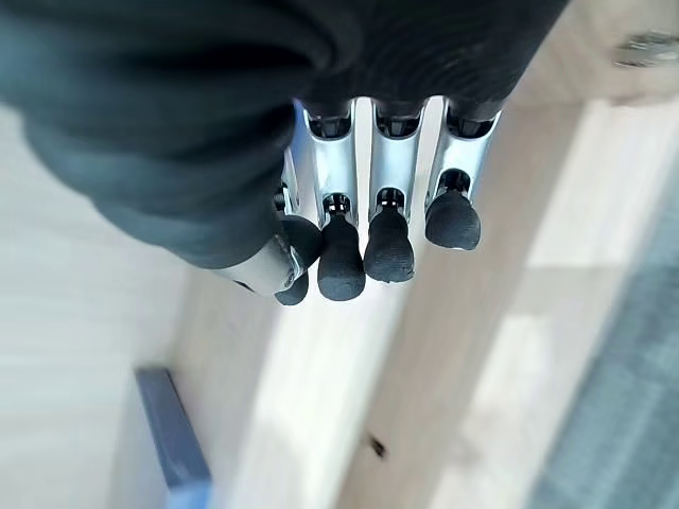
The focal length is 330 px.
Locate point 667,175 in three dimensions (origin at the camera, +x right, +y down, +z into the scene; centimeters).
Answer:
(42.8, -11.8, 40.8)

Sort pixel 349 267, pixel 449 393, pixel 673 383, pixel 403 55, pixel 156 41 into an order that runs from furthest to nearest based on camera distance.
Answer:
pixel 449 393
pixel 673 383
pixel 349 267
pixel 403 55
pixel 156 41

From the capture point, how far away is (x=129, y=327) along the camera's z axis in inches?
17.39

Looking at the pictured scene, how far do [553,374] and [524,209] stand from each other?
0.25 meters

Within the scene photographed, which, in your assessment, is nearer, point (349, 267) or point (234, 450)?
point (349, 267)

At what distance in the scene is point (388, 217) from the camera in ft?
0.40

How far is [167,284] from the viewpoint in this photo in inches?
17.88

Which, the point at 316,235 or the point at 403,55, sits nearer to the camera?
the point at 403,55

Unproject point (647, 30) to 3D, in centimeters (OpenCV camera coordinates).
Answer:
(30.8, -22.8, 30.6)

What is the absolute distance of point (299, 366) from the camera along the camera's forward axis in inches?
11.45

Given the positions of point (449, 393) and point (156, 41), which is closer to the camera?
point (156, 41)

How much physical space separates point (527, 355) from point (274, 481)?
398 millimetres

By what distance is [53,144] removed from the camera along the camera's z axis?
0.151 feet

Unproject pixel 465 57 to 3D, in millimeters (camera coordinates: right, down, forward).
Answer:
(27, -41, 65)

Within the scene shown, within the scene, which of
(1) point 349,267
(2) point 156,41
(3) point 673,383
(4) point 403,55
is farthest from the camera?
(3) point 673,383

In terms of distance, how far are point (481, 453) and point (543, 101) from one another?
52.2 centimetres

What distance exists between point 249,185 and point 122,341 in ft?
1.54

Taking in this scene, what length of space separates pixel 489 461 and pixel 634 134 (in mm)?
498

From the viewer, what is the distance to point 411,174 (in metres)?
0.13

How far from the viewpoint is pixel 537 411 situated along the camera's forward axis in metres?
0.47

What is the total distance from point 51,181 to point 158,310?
7.57 inches

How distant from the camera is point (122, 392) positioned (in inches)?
18.07

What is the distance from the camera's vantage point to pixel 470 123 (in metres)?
0.11
